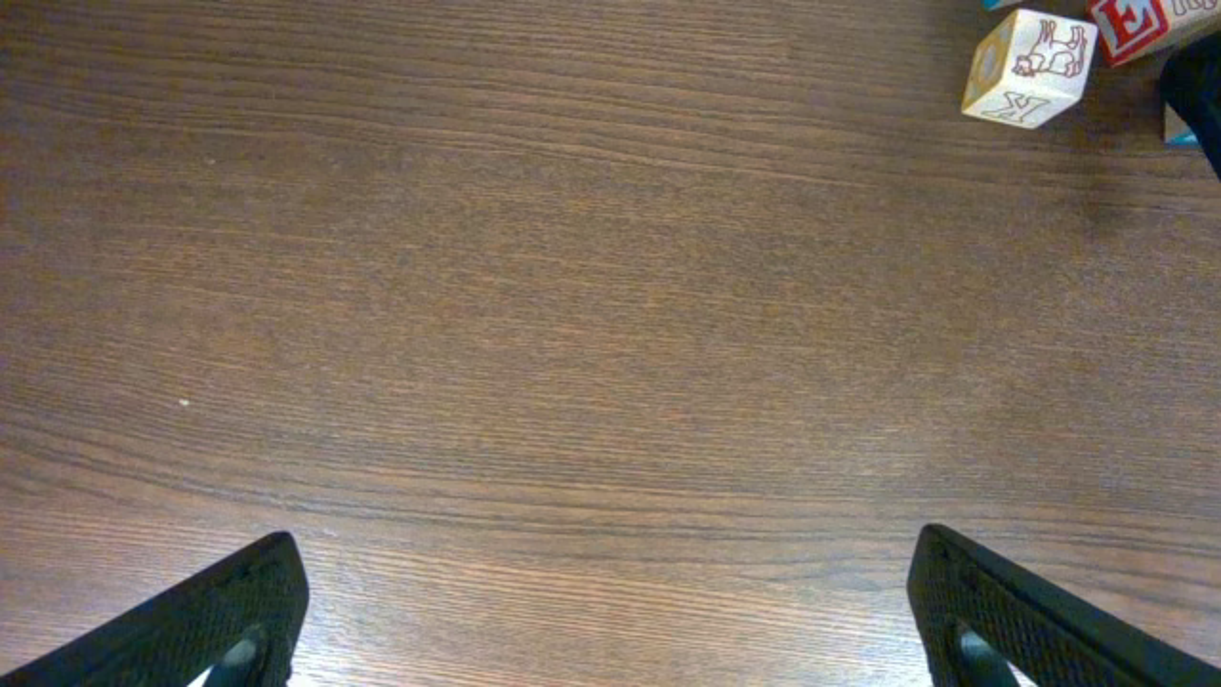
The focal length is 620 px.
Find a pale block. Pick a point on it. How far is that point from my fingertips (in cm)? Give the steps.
Where the fingertips would meet: pixel (607, 564), depth ≈ 9.5 cm
Pale block: pixel (1027, 79), depth ≈ 23.2 cm
Ahead = object depth - fingertip depth = 23.2 - 9.5 = 13.7 cm
Right of the fingertips ≈ 15.7 cm
Down from the fingertips ≈ -13.4 cm
Straight-line distance = √(ahead² + right² + down²) = √(13.7² + 15.7² + (-13.4)²) = 24.8 cm
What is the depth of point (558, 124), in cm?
27.1
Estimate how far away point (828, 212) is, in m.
0.264
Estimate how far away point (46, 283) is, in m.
0.276
